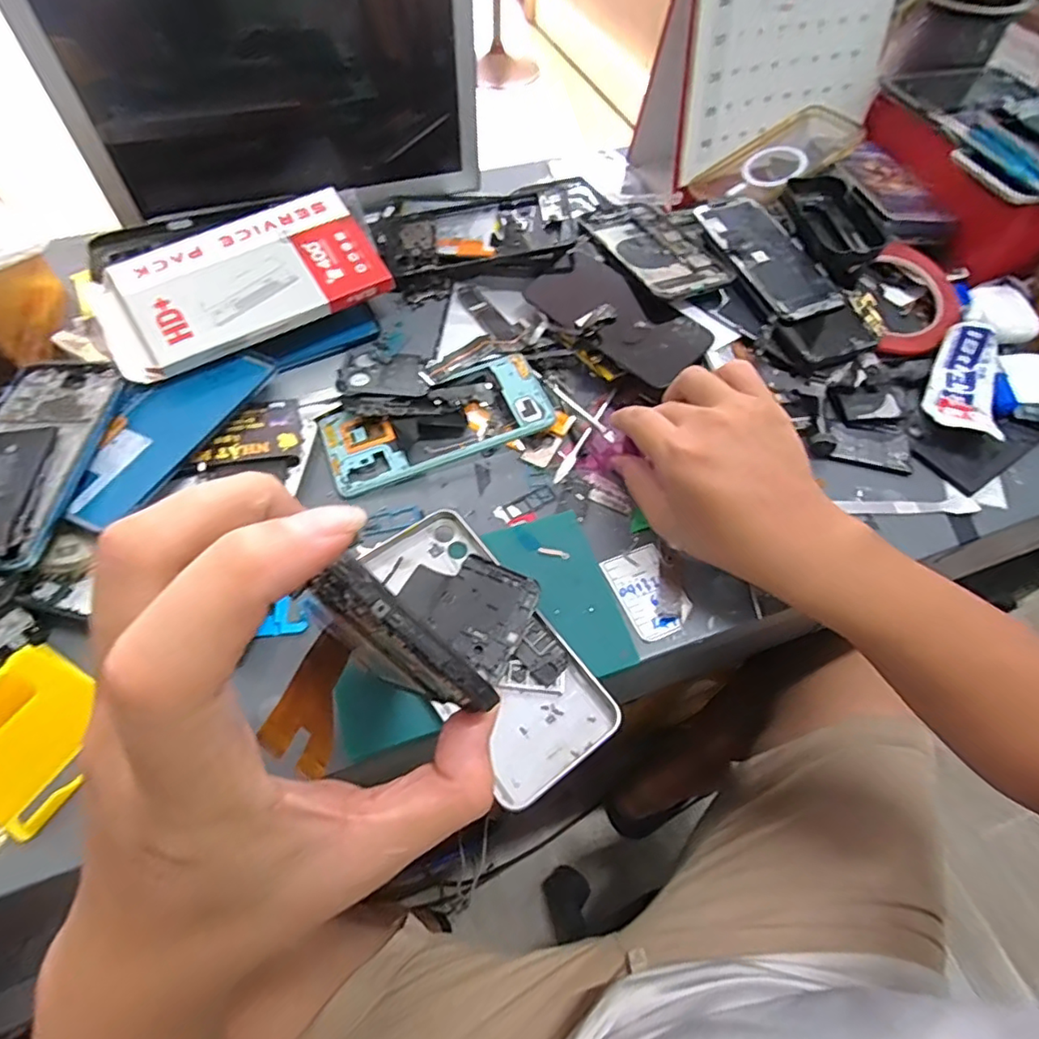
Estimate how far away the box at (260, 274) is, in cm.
43.3
